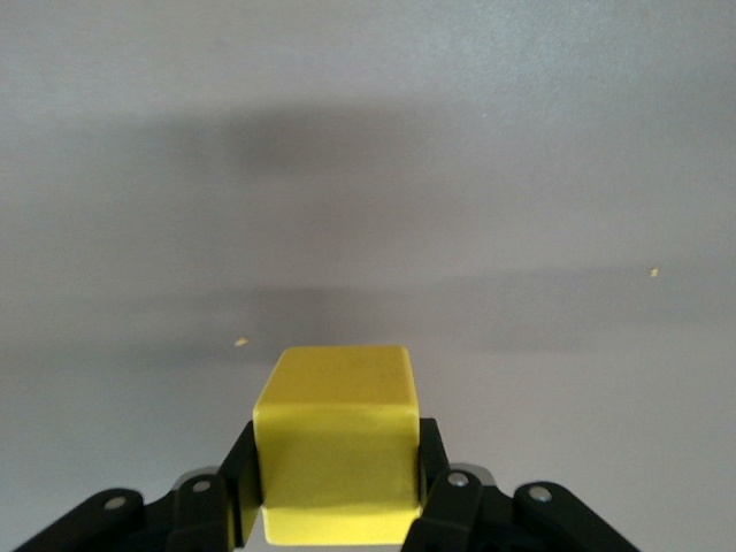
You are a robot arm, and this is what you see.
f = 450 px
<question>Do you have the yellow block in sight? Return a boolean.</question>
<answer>true</answer>
